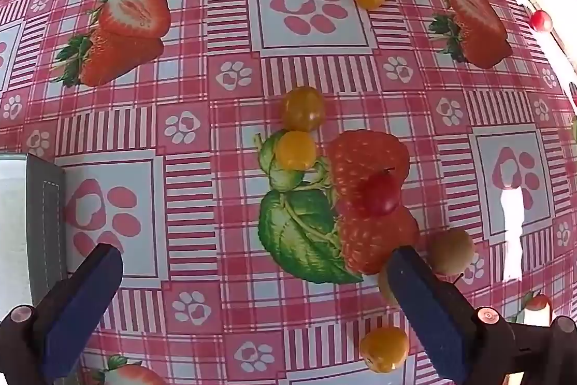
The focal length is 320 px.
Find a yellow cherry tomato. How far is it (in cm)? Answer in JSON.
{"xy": [294, 152], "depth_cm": 15.0}
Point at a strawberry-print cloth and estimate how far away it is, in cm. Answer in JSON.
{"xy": [254, 346], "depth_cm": 14.0}
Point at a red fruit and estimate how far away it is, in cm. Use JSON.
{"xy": [135, 9], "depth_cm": 18.9}
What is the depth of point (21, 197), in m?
0.157
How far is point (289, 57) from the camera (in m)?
0.177
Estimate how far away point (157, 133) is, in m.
0.168
